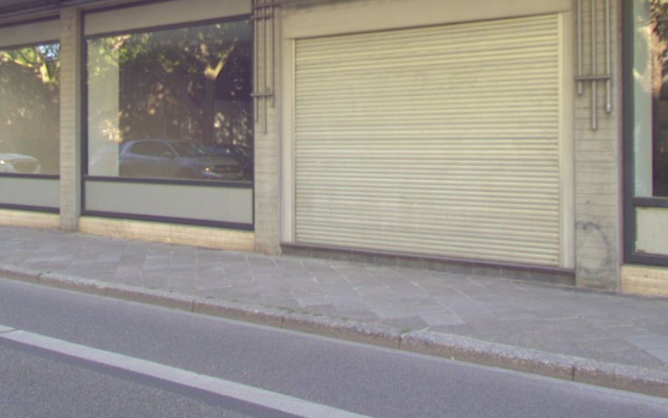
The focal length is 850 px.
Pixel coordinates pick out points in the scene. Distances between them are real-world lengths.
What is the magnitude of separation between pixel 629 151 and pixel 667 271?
1.08 metres

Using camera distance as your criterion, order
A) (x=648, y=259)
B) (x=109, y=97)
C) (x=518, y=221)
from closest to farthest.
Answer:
(x=648, y=259)
(x=518, y=221)
(x=109, y=97)

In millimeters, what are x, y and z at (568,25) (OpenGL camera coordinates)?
(2233, 1720, -8374)

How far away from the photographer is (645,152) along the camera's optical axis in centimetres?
841

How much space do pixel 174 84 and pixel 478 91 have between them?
39.5 feet

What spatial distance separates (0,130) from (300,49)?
837 centimetres

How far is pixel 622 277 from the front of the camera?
8206 millimetres

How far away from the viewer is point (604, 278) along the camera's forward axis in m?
8.27

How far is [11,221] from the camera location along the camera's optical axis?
13.9 m

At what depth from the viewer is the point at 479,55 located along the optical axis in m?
8.90

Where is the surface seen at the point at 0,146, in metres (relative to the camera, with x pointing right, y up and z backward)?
(-6.48, 1.16, -15.99)

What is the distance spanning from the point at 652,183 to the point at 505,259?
1.54 m

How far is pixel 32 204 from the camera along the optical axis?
13530mm

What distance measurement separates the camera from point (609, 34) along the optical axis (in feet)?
26.4

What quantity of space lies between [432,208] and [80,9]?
6523 millimetres

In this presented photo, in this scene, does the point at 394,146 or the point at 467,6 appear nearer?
the point at 467,6

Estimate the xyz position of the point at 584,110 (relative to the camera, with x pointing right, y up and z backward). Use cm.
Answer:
(232, 91, -825)

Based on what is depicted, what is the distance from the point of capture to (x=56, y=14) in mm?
12881

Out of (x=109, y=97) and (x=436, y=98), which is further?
(x=109, y=97)

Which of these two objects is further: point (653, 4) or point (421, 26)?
point (421, 26)

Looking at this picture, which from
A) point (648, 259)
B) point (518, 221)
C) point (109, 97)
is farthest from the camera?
point (109, 97)

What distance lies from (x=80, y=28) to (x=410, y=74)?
19.0 feet

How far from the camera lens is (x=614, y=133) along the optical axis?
8.10m
